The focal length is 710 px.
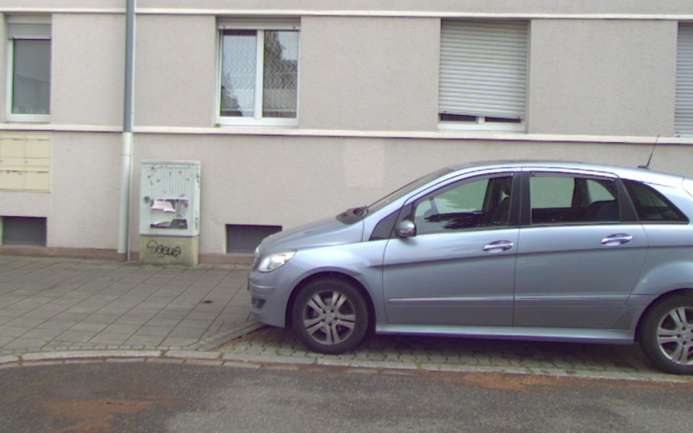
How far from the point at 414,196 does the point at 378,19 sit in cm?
439

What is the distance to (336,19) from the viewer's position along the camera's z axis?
957 cm

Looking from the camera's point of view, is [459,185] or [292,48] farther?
[292,48]

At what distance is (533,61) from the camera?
378 inches

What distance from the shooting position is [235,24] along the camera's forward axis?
9.74 meters

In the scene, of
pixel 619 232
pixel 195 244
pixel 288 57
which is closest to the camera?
pixel 619 232

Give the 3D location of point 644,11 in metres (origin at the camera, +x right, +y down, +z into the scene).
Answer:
(3.93, -2.62, 9.51)

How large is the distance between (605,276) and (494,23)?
4.98 meters

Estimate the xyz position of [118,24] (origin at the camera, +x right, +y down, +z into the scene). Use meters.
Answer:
(-3.19, -2.59, 9.59)

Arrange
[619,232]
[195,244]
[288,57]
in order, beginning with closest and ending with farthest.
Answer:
[619,232]
[195,244]
[288,57]

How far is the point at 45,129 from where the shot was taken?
31.7 ft

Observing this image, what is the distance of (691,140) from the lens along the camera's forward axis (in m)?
9.57

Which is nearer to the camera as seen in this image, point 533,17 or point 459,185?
point 459,185

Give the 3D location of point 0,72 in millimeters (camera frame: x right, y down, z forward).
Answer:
(-4933, -1970, 9660)

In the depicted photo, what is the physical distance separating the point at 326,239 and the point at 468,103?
179 inches

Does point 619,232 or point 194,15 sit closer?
point 619,232

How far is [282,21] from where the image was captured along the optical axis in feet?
31.8

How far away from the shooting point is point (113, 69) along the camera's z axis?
965 centimetres

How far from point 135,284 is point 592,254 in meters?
4.97

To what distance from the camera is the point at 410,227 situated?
18.6 feet

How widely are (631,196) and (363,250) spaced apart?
2160 mm

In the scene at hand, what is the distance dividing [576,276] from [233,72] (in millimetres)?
6099

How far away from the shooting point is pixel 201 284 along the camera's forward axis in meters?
8.13
